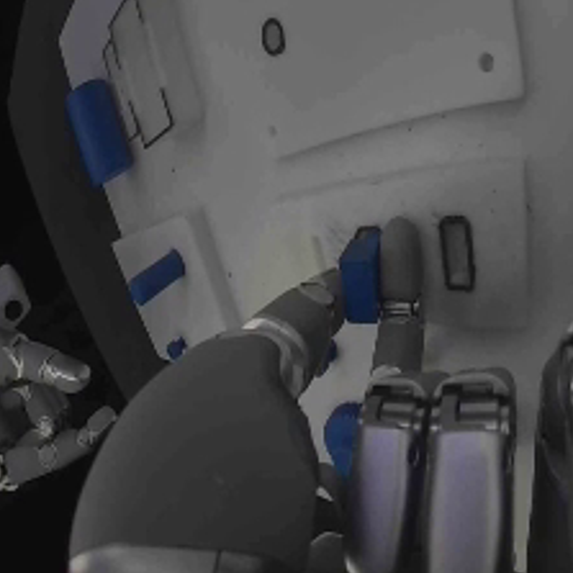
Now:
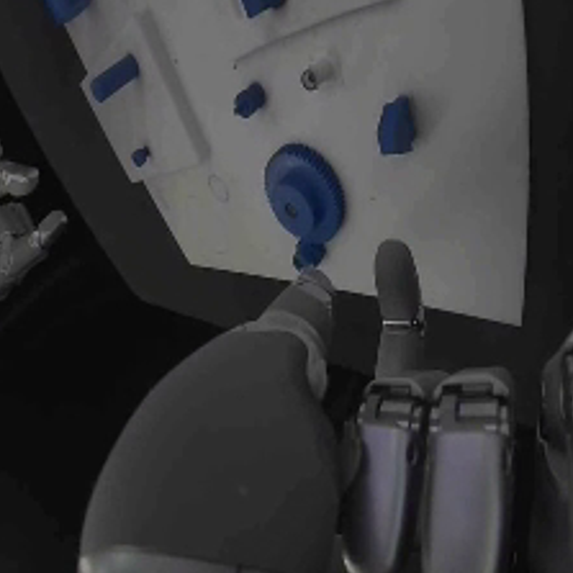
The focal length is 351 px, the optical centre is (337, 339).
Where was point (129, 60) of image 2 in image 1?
[175, 258]
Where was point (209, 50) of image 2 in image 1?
[275, 282]
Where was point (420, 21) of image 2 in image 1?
[543, 348]
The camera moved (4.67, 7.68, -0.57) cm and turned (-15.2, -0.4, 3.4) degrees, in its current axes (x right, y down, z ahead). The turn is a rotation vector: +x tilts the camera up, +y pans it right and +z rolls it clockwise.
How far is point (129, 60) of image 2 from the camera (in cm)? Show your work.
In image 1: (175, 258)
Lens distortion: too large to triangulate
Depth ~ 20.7 cm
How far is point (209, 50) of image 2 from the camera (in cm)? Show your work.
In image 1: (275, 282)
Lens distortion: too large to triangulate
Depth ~ 19.3 cm
